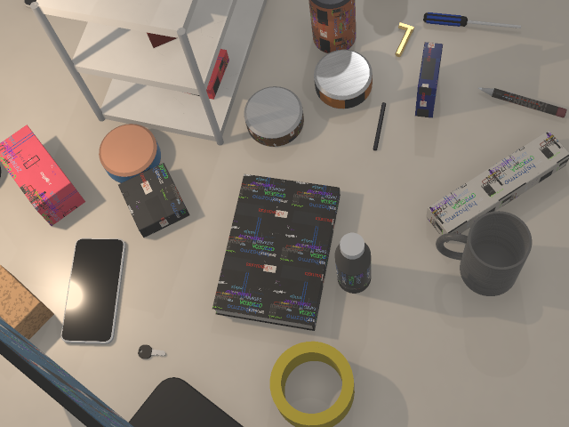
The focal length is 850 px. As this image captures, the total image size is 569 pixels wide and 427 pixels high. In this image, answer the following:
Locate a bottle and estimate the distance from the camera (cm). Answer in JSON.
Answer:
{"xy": [353, 263], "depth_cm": 105.0}

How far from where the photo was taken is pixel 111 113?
4.165 ft

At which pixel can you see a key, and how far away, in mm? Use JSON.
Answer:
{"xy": [148, 351], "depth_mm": 1135}

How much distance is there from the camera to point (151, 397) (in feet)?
3.624

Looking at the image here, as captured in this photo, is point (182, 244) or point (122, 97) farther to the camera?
point (122, 97)

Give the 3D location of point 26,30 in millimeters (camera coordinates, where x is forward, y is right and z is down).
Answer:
(1363, -413, -292)

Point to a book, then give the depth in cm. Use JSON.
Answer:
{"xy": [277, 252], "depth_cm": 114.8}

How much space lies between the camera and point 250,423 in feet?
3.574

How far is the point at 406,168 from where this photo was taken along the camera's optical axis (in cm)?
120.7

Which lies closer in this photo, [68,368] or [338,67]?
[68,368]

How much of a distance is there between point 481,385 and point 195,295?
395mm

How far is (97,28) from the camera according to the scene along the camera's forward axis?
116.9 centimetres

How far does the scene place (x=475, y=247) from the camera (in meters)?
1.148

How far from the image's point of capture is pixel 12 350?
0.692 meters

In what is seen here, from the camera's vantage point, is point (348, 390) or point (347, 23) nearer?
point (348, 390)

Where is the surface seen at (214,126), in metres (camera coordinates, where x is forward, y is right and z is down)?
(1.197, -0.098, -0.122)

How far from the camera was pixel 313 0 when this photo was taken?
3.897ft

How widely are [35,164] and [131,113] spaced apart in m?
0.164

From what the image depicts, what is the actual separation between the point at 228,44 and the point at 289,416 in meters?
0.575

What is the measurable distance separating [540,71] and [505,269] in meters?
0.369
